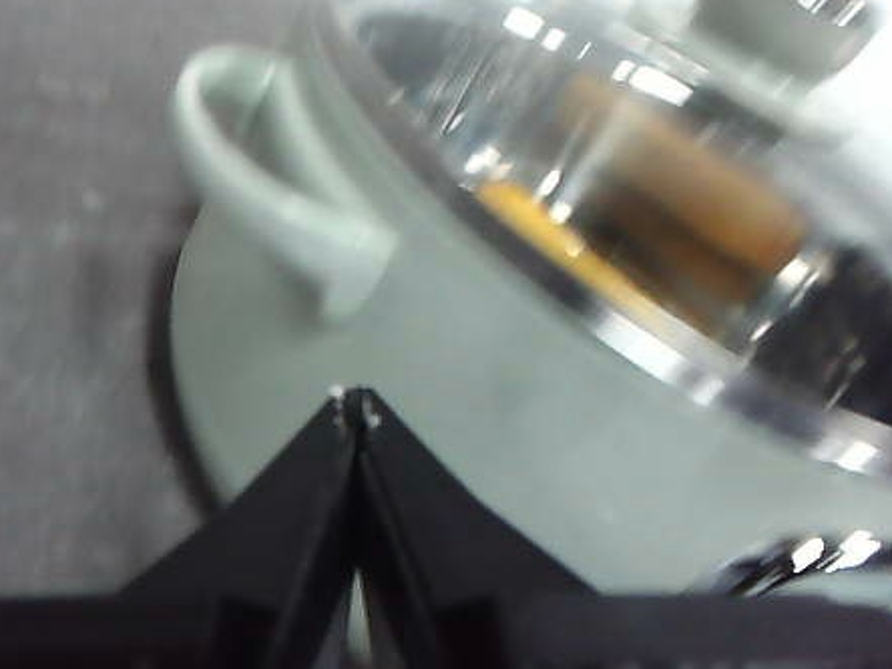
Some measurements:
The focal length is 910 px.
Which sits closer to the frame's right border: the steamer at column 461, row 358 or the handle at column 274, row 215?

the steamer

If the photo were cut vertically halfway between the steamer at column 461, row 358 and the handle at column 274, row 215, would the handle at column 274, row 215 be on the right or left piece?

left

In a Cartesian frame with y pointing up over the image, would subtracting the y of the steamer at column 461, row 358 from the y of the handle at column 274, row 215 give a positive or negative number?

positive

